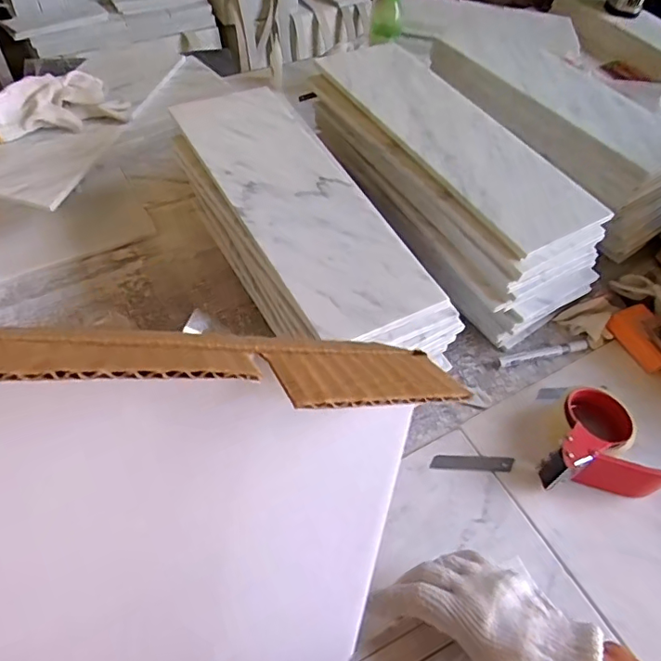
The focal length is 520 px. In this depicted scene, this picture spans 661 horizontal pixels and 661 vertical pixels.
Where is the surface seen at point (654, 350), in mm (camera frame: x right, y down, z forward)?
(442, 27, 708)

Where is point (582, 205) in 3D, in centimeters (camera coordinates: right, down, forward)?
(30.6, -15.2, 63.1)

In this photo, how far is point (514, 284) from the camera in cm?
61.3

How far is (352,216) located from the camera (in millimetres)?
630

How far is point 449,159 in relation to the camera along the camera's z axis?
2.223 ft

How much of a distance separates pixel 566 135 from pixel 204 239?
60.9cm

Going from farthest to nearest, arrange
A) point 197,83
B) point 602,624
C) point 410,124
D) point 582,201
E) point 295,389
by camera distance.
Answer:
point 197,83, point 410,124, point 582,201, point 602,624, point 295,389

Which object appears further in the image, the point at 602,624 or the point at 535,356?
the point at 535,356

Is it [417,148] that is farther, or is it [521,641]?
[417,148]

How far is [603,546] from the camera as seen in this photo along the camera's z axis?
57.8 centimetres

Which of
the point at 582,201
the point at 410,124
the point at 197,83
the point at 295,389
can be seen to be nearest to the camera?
the point at 295,389

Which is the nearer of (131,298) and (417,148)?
(417,148)

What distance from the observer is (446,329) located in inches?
23.05

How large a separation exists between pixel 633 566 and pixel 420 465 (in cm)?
24.9

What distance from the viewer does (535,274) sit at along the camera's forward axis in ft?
2.049

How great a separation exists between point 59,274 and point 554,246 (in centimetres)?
68.3

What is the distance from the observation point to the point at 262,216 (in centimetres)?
61.6

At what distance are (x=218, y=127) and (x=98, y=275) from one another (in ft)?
0.918

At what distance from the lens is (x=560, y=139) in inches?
33.62

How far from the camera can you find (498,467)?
2.055ft

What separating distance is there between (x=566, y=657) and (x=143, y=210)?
2.596 feet

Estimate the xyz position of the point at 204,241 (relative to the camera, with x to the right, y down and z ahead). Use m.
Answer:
(-0.197, -0.139, 0.812)

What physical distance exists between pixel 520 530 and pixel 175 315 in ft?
1.718
